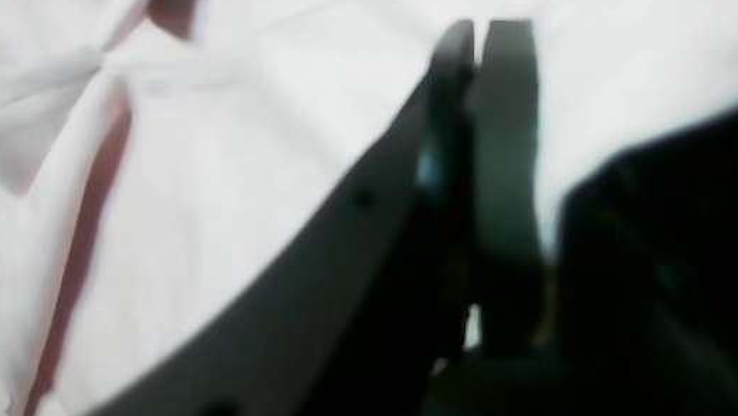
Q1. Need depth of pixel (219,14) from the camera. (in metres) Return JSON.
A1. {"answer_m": 0.163}

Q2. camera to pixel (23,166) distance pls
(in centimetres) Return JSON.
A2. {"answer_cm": 22.3}

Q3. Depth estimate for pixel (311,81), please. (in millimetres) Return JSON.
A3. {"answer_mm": 148}

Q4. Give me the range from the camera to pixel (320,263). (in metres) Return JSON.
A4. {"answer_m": 0.077}

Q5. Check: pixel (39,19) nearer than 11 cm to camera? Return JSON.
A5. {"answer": false}

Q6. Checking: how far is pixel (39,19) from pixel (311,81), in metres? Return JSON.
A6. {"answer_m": 0.090}

